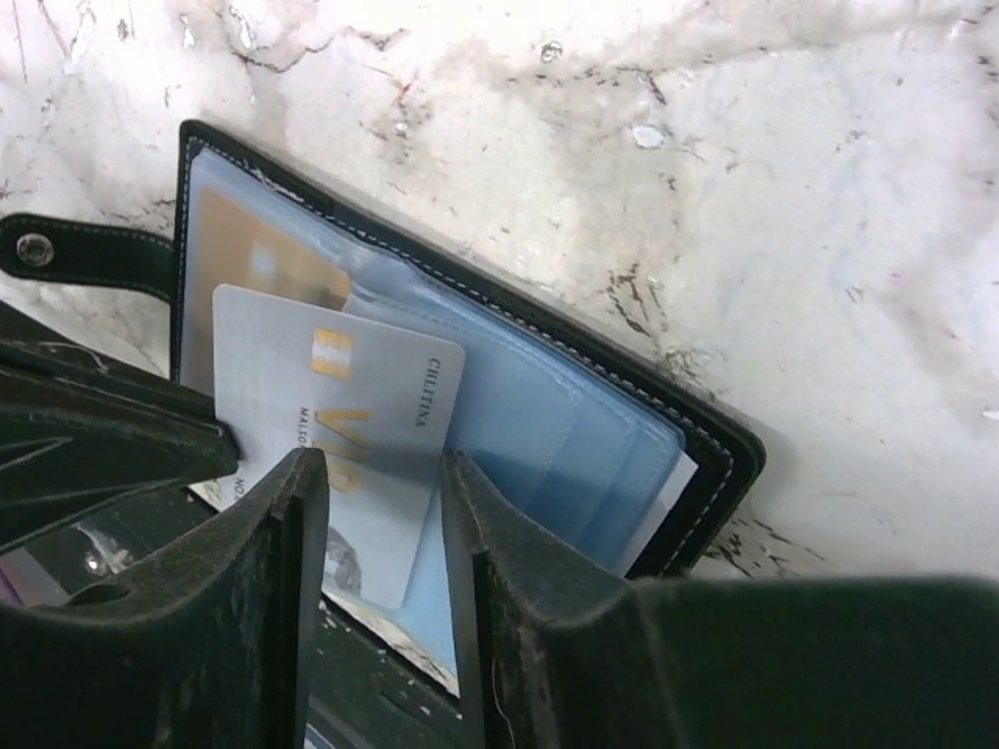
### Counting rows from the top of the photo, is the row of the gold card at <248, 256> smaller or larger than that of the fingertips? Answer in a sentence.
The row number is smaller for the gold card at <248, 256>.

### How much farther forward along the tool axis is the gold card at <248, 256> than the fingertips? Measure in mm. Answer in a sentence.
Ignoring sideways offset, the gold card at <248, 256> is ahead of the fingertips along the gripper's axis by 54 mm.

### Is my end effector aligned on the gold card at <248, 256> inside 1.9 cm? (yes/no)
no

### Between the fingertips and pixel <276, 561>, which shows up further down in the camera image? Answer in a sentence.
In the camera image, pixel <276, 561> appears further down.

